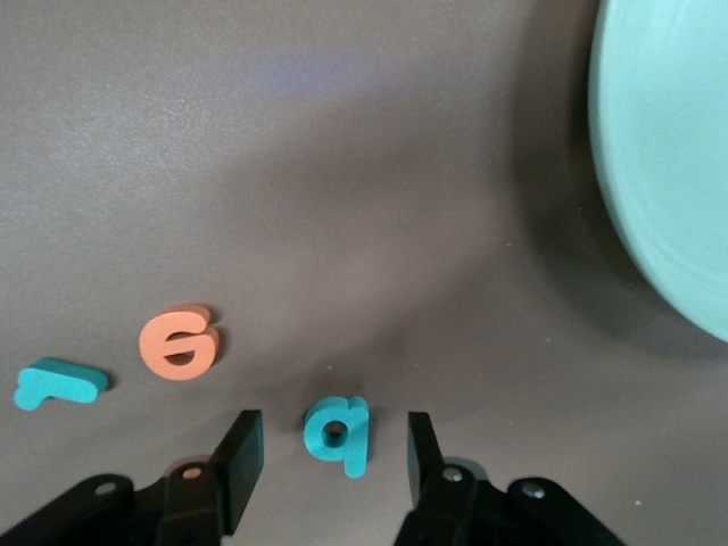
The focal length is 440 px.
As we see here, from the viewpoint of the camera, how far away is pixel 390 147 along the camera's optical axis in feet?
0.490

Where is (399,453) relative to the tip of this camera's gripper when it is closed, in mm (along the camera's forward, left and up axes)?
(17, -24, -14)

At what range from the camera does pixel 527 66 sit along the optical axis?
146 millimetres

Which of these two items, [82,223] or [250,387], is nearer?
[82,223]

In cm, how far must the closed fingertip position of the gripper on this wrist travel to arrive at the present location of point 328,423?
0.9

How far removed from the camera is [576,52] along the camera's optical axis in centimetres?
14.6

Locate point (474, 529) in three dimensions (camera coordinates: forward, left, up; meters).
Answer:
(0.103, -0.025, -0.060)

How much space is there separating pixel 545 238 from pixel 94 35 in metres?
0.162

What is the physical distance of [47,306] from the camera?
15.2 cm

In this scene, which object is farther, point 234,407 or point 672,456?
point 672,456

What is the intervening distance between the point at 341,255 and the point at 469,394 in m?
0.077

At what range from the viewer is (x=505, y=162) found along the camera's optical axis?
15.3 cm

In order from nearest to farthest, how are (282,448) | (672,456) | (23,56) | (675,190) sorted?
(23,56)
(675,190)
(282,448)
(672,456)

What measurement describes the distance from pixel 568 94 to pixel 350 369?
125 mm

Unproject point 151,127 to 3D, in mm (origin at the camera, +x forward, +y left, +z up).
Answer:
(141, 69, 47)

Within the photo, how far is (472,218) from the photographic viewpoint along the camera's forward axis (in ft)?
0.518

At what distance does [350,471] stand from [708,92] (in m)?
0.186

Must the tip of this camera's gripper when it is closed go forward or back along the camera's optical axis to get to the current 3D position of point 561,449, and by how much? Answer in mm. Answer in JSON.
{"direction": "forward", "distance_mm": 25}

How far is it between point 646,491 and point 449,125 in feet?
0.615

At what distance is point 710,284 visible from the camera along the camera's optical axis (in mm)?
161

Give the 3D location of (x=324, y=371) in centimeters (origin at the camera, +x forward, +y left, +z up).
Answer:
(16.8, 1.6, -3.7)

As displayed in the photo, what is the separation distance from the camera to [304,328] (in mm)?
163

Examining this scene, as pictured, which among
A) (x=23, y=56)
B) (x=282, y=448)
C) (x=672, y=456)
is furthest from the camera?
(x=672, y=456)

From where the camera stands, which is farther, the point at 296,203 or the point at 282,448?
the point at 282,448

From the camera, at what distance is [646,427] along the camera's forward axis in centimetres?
18.9

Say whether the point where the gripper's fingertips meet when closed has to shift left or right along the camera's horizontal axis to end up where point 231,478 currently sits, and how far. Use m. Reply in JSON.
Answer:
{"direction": "left", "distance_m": 0.027}

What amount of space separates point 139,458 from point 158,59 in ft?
0.475
